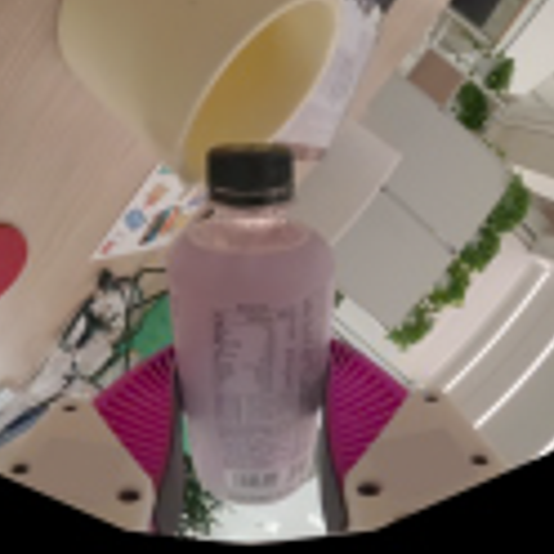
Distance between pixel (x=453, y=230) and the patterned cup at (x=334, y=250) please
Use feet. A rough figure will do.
Not in the image.

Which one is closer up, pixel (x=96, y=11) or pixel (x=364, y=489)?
Pixel (x=364, y=489).

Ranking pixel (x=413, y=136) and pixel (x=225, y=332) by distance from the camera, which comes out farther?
Pixel (x=413, y=136).

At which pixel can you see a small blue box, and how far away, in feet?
Small blue box not found.

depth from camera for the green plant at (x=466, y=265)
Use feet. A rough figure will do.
9 ft.

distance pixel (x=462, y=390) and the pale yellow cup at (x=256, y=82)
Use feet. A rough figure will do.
22 ft.

